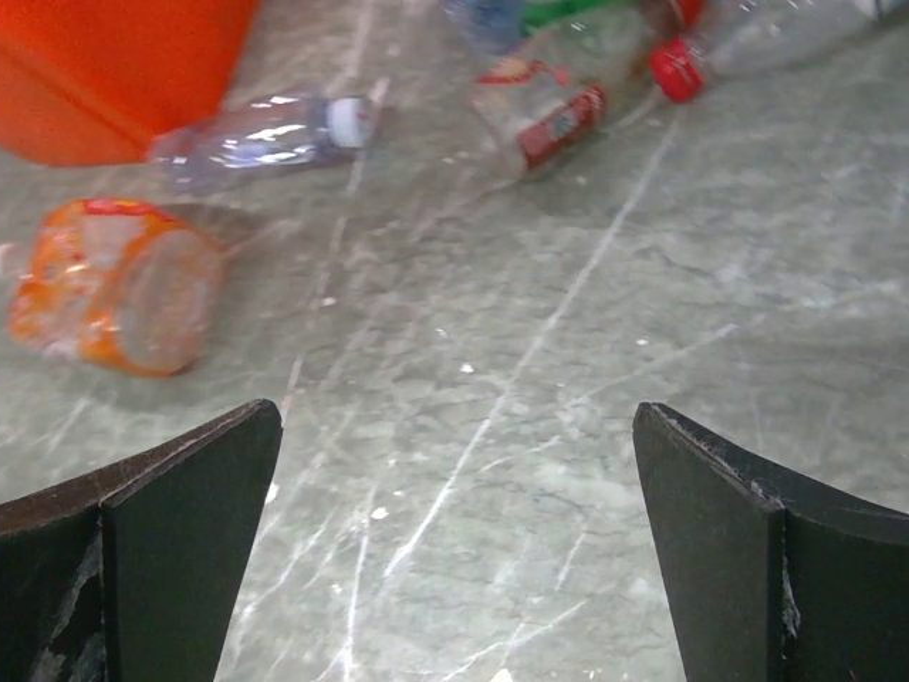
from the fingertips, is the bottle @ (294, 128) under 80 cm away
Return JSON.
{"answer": true}
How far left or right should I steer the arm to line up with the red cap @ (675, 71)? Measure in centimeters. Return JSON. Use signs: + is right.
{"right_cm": 11.4}
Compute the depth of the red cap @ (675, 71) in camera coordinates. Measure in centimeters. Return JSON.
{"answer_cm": 34.2}
